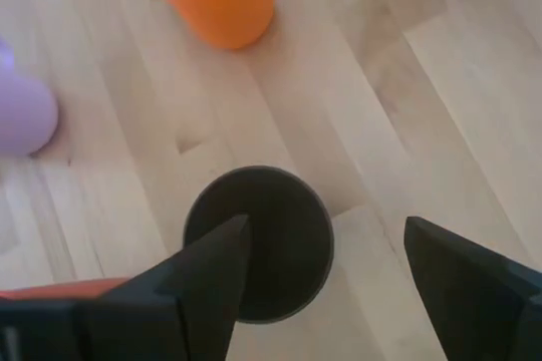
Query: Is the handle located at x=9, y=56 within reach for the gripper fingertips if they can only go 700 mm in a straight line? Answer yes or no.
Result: Yes
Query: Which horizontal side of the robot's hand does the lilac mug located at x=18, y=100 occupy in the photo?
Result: Left
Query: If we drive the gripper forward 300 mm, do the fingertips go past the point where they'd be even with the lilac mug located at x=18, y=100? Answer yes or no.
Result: Yes
